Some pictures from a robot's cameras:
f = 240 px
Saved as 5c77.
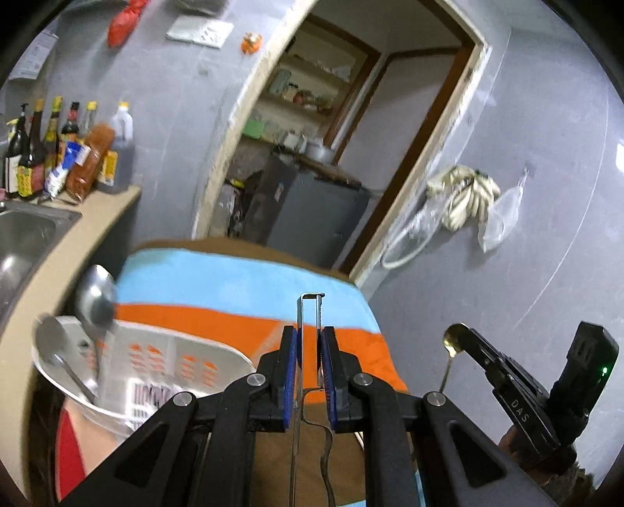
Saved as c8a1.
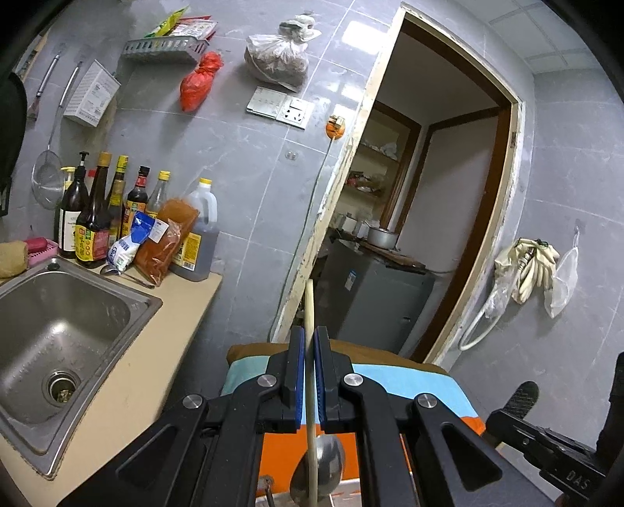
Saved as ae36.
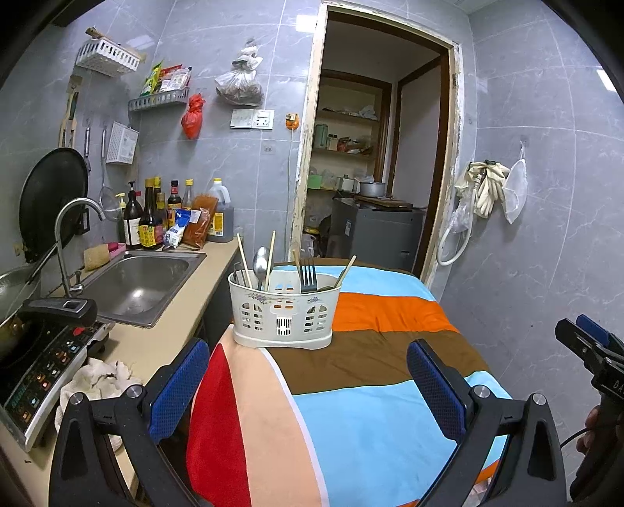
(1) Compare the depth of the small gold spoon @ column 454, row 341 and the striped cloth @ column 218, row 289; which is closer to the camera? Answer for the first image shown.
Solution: the small gold spoon
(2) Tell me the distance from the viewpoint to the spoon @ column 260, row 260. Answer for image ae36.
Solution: 41.9 cm
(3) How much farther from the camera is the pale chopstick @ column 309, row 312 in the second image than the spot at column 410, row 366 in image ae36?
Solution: 2.4 cm
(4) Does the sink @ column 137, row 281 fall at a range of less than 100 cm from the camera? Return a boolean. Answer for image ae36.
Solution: true
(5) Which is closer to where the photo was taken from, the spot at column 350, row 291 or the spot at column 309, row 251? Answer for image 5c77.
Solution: the spot at column 350, row 291
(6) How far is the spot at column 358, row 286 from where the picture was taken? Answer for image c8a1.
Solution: 115.2 cm
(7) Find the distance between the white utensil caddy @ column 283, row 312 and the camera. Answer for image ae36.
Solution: 38.2 cm
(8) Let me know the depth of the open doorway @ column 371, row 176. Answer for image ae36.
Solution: 205.0 cm
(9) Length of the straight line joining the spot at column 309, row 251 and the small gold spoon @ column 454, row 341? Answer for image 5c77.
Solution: 121.7 cm
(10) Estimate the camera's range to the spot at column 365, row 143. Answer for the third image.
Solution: 206.0 cm
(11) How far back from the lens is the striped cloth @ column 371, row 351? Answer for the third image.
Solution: 42.3 cm
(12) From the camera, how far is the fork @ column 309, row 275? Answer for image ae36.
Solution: 35.5 cm
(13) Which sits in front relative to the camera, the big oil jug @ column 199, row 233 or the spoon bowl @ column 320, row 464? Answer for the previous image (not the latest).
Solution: the spoon bowl
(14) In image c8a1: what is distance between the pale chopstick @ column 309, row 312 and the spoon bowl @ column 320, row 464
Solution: 9.2 cm
